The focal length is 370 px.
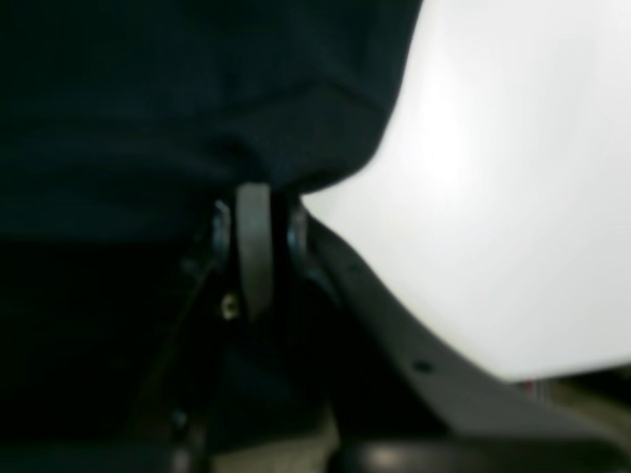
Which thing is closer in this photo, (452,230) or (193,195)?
(193,195)

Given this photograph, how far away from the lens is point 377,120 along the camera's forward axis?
0.514 ft

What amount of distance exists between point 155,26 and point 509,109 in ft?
0.534

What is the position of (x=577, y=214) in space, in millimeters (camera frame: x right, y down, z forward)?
(131, -11, 203)

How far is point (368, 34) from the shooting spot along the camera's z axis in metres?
0.155

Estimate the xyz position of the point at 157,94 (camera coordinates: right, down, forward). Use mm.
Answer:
(-59, -53, 133)

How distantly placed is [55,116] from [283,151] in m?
0.083

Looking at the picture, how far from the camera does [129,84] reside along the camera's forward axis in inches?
5.13

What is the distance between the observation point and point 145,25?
131 millimetres

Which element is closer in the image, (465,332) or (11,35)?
(11,35)

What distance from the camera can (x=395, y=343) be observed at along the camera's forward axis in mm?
63

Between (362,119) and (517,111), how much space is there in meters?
0.088

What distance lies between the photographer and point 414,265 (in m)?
0.181

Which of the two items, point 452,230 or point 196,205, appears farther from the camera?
point 452,230

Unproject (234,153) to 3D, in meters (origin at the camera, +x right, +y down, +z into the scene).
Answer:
(-0.031, -0.031, 0.136)

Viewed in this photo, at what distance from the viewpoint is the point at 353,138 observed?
5.95 inches

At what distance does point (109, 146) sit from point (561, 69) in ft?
0.691

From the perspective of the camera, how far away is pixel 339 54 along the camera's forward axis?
149 mm

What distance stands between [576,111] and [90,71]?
222 mm

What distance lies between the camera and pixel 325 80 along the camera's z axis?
0.480 feet

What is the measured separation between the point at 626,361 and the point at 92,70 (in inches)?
11.30
